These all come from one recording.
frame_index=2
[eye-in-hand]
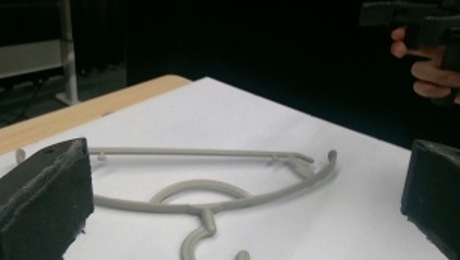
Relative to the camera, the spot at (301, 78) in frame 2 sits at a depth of 1117 millimeters.
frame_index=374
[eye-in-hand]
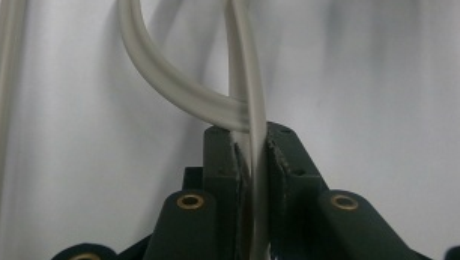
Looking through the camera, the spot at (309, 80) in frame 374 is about 155 millimeters away.
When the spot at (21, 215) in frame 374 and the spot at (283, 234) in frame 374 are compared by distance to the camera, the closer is the spot at (283, 234) in frame 374.
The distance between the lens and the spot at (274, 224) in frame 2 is 373 millimeters.
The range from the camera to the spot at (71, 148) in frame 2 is 78 millimeters.
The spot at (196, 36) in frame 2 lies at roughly 1370 millimeters from the camera.
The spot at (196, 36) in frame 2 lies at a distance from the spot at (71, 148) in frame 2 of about 1355 millimeters.
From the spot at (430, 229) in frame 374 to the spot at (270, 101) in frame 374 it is 81 millimeters.
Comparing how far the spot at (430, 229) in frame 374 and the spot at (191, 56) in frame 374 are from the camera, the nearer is the spot at (430, 229) in frame 374.
